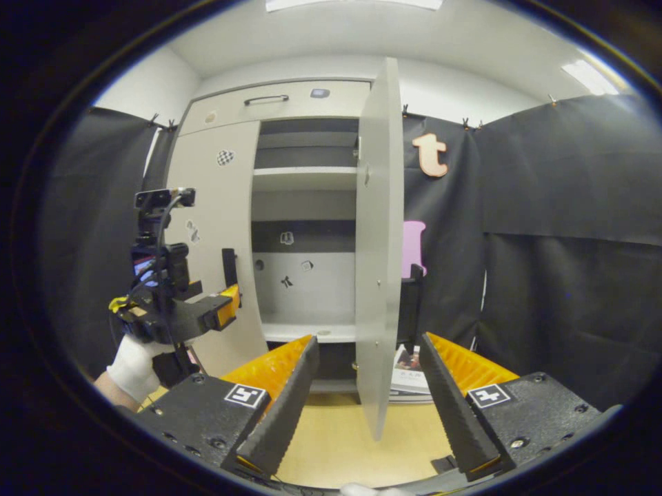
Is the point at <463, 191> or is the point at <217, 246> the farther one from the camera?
the point at <463, 191>
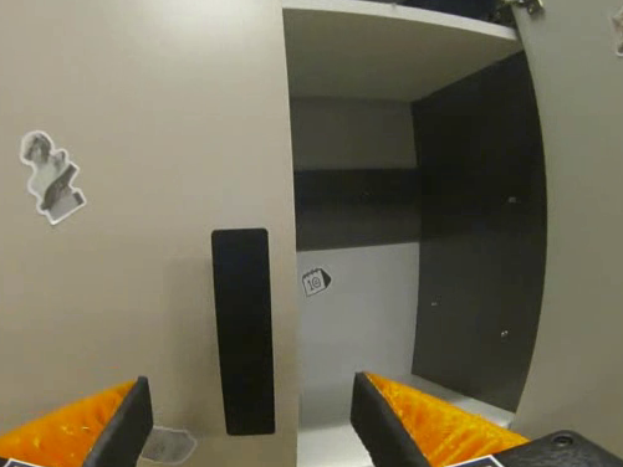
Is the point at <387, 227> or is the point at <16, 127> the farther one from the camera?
the point at <387, 227>
